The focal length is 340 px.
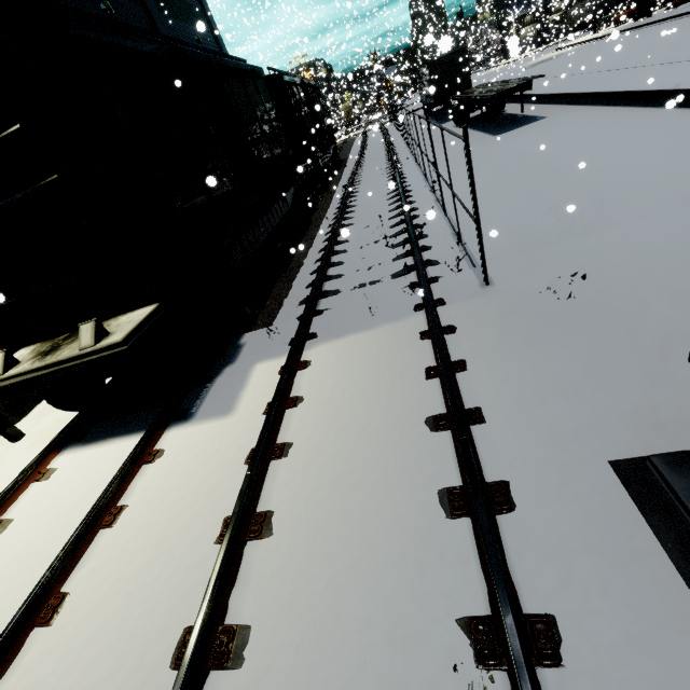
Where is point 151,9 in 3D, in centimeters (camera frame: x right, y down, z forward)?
(-867, -1504, 1545)

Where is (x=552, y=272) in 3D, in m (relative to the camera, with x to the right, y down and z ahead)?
(2.84, -1.00, 4.73)

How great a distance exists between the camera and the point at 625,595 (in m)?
1.95

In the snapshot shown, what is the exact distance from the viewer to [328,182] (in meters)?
19.2

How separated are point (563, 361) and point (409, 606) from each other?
8.54ft

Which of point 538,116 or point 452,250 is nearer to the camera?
point 452,250

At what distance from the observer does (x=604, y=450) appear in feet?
8.55

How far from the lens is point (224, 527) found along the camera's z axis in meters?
3.18

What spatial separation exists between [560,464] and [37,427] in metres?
8.51

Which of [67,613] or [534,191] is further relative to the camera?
[534,191]

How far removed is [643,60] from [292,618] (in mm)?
25834

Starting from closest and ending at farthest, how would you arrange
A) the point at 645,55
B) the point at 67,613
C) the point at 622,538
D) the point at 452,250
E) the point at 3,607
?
the point at 622,538
the point at 67,613
the point at 3,607
the point at 452,250
the point at 645,55

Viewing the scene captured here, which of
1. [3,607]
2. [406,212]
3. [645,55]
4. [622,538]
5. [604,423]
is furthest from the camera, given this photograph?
[645,55]

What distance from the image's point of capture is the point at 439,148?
16.8 metres

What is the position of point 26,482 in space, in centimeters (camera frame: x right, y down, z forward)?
(-461, 199, 499)

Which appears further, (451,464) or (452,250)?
(452,250)

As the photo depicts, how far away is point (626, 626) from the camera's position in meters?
1.85

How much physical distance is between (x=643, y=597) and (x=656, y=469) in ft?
2.41

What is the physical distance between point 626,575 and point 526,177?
9730mm

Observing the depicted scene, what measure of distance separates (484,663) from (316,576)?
122cm

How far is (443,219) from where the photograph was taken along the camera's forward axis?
321 inches

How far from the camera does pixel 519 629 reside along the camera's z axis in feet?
6.14

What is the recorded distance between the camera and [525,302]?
438 cm
